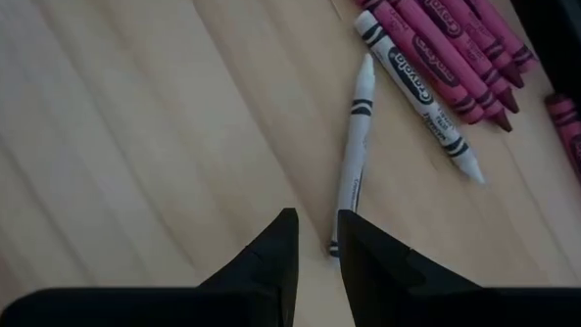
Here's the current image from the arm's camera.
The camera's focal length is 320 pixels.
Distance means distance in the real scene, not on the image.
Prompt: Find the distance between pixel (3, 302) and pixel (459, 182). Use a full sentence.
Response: In the real scene, pixel (3, 302) and pixel (459, 182) are separated by 19.9 cm, point to point.

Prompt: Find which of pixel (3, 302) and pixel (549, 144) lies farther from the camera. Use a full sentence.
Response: As for pixel (3, 302) and pixel (549, 144), the farther away is pixel (549, 144).

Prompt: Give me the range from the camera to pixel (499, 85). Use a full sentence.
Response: From where the picture was taken, pixel (499, 85) is about 14.1 cm away.

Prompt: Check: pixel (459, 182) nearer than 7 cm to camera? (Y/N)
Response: N.

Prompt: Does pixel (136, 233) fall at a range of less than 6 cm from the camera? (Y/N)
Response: N.

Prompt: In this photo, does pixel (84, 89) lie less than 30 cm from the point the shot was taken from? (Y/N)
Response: Y.

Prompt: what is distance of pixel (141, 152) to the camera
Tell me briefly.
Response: The image puts pixel (141, 152) at a depth of 13.2 cm.

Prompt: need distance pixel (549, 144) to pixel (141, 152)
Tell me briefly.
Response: The straight-line distance between pixel (549, 144) and pixel (141, 152) is 18.5 cm.

